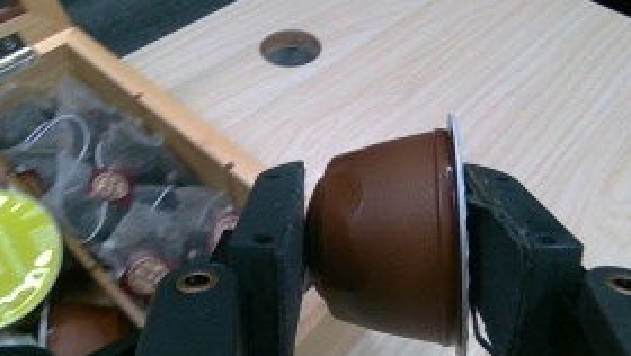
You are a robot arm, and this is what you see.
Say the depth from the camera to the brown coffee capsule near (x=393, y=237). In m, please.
0.090 m

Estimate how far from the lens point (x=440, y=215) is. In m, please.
0.088 m

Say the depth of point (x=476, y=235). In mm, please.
90 mm

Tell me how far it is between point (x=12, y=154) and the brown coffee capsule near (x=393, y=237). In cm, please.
22.5 cm

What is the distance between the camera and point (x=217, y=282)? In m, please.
0.071 m

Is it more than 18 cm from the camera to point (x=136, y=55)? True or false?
true

